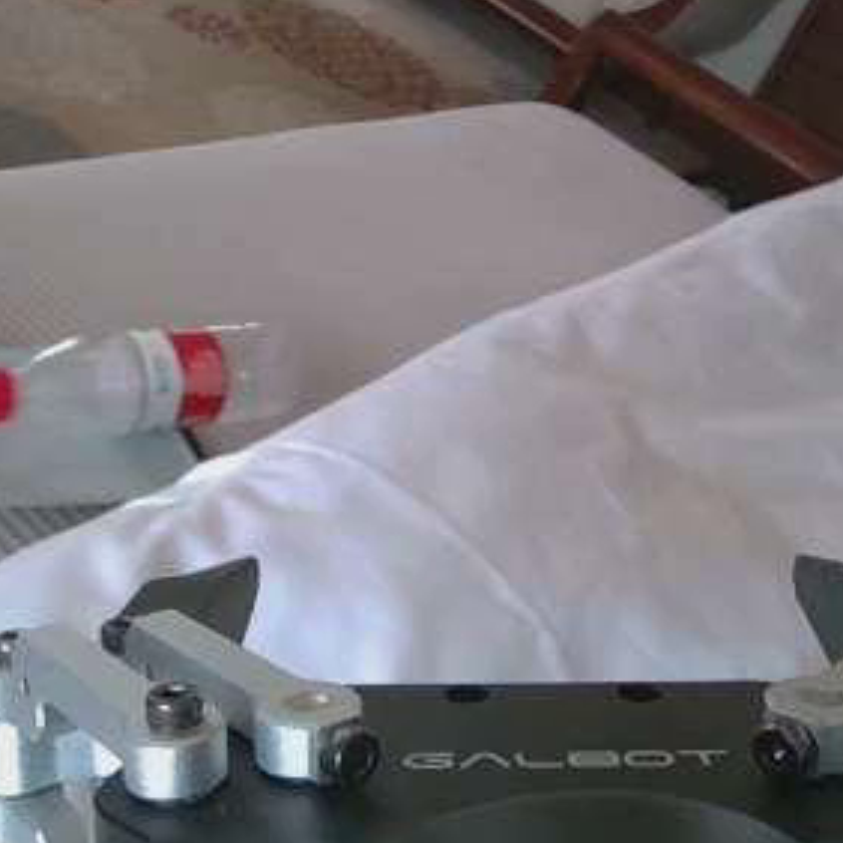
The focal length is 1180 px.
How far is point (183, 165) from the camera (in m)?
1.095
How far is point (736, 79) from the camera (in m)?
3.510
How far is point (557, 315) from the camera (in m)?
0.709
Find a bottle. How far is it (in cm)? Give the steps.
Location: (124, 384)
Edges: (124, 334), (137, 431)
Size in the image = sqrt((137 - 124)^2 + (431 - 334)^2) = 98 px
True size: about 6.0 cm
Distance from the camera = focal length * true size / size in the image = 1180 * 6.0 / 98 = 72.2 cm
